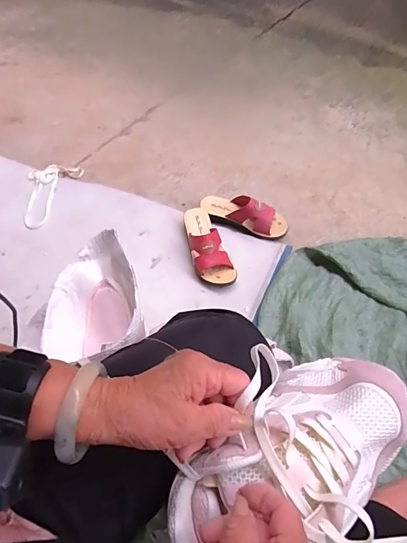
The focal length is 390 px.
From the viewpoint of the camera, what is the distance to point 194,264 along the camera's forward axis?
90.4 centimetres

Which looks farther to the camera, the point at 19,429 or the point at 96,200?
the point at 96,200

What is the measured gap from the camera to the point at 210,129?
124.8cm

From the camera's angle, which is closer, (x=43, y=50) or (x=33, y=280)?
(x=33, y=280)

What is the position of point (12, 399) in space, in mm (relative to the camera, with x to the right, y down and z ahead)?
(-120, 80, 242)

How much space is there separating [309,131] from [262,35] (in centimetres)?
66.7

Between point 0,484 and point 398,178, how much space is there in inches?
45.92

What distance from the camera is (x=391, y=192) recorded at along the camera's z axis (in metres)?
1.058

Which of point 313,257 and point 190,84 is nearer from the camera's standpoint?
point 313,257

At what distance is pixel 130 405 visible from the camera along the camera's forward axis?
0.250 m

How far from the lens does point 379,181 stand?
108.2 cm

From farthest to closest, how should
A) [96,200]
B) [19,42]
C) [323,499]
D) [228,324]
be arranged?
[19,42] > [96,200] > [228,324] > [323,499]

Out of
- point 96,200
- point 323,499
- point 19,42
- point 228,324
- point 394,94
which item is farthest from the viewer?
point 19,42

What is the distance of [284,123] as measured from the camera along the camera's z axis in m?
1.236

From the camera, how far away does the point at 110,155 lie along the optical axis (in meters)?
1.193

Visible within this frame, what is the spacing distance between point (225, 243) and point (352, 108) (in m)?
0.720

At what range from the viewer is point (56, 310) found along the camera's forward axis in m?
0.527

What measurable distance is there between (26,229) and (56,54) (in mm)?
951

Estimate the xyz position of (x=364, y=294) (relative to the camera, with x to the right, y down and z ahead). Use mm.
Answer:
(370, 53, 885)

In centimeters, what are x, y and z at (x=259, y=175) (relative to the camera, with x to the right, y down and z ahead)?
(16.3, -27.8, 111.8)

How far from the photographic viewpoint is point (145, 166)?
1.134 m

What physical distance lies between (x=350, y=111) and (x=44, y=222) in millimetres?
1021

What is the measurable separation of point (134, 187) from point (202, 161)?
8.70 inches
